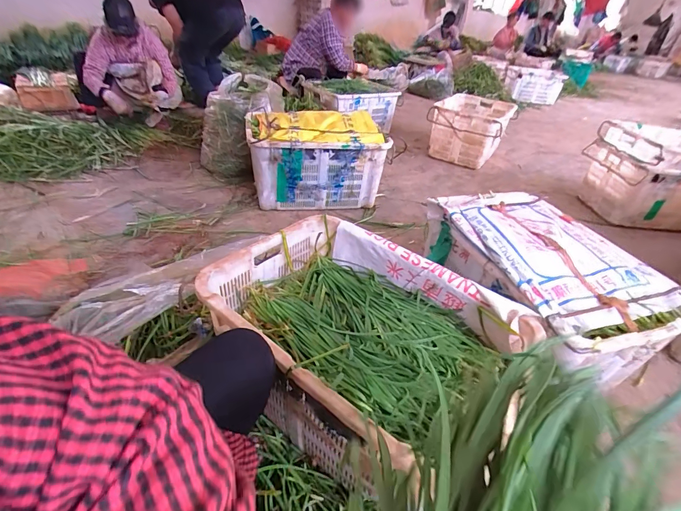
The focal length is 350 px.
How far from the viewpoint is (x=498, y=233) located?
1.026 meters

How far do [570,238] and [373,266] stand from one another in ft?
1.978

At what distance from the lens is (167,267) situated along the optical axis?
0.981m

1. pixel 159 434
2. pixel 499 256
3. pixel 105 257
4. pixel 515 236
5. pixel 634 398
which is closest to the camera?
pixel 159 434

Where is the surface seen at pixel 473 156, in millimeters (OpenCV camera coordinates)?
(969, -721, 2571)

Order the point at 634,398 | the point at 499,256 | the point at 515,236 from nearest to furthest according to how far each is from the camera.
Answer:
the point at 499,256, the point at 515,236, the point at 634,398

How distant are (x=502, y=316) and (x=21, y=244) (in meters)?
1.627

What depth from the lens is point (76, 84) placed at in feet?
7.088

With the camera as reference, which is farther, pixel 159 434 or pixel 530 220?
pixel 530 220

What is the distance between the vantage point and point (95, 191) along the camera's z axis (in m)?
1.614

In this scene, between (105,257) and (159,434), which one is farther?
(105,257)

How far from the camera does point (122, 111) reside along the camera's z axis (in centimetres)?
201.8

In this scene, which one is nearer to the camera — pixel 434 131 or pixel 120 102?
pixel 120 102

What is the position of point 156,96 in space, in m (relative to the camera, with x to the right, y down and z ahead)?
(-1.076, -0.929, 2.060)

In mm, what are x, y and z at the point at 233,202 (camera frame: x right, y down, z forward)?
(-518, -257, 1710)

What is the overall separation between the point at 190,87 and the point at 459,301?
93.34 inches

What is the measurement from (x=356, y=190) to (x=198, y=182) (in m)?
0.816

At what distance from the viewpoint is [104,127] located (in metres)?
1.966

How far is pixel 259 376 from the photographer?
59.1cm

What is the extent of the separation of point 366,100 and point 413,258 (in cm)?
209.3

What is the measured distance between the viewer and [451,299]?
0.902 metres

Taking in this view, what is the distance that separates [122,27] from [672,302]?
2.367m

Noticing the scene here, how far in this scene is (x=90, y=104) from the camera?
2.178m
